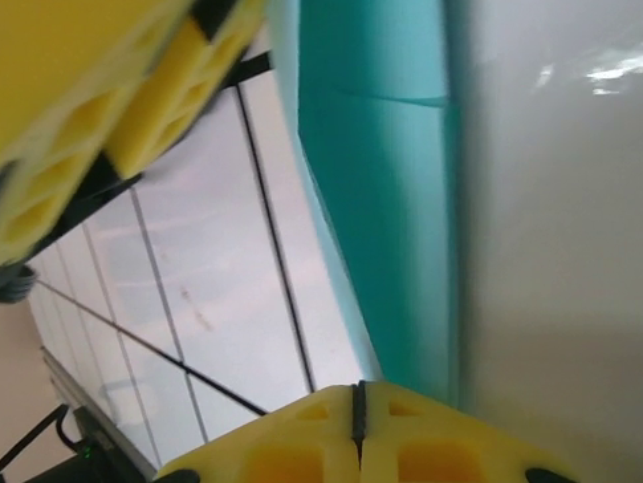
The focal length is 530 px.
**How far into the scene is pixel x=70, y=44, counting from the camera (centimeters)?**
Looking through the camera, pixel x=70, y=44 is about 5.5 centimeters away.

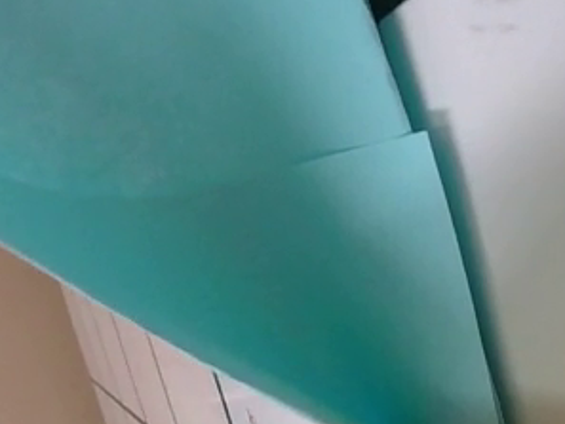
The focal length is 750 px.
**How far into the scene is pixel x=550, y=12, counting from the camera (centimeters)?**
Looking through the camera, pixel x=550, y=12 is about 5.9 centimeters away.

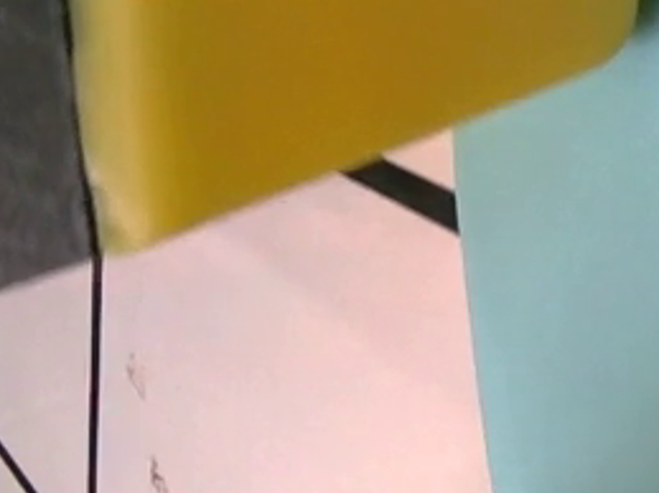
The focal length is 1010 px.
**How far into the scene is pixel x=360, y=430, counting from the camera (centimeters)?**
Looking through the camera, pixel x=360, y=430 is about 11.5 centimeters away.

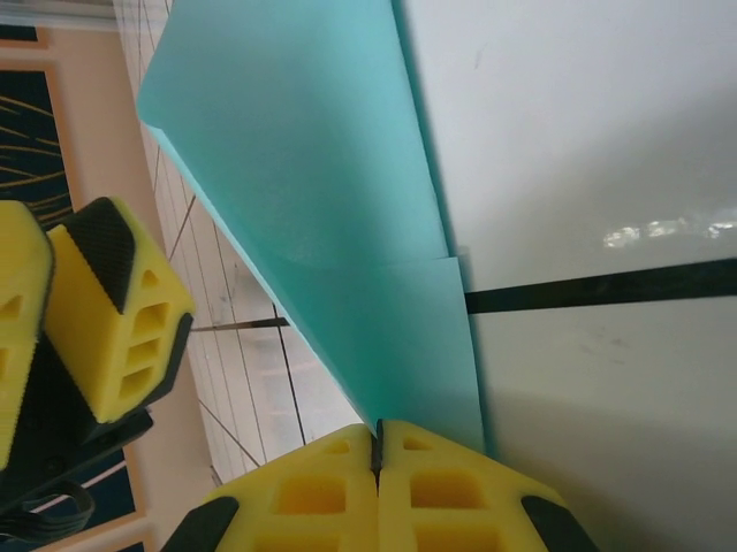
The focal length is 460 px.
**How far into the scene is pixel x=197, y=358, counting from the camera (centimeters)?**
Looking through the camera, pixel x=197, y=358 is about 55.0 centimeters away.

